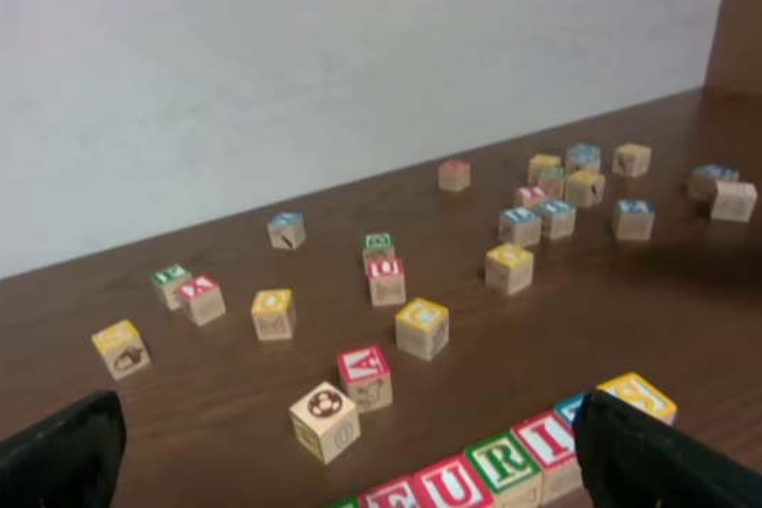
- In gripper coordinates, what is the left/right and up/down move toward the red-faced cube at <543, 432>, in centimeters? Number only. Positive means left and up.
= (-11, -12)
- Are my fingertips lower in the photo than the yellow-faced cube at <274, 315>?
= yes
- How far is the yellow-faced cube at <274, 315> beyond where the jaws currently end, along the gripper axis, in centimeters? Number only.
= 24
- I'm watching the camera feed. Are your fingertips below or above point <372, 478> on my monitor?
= above
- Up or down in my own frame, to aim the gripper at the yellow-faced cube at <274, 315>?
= down
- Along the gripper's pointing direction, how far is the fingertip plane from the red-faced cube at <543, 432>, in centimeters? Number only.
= 11
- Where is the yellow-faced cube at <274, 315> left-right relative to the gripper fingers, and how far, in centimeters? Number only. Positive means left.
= 6
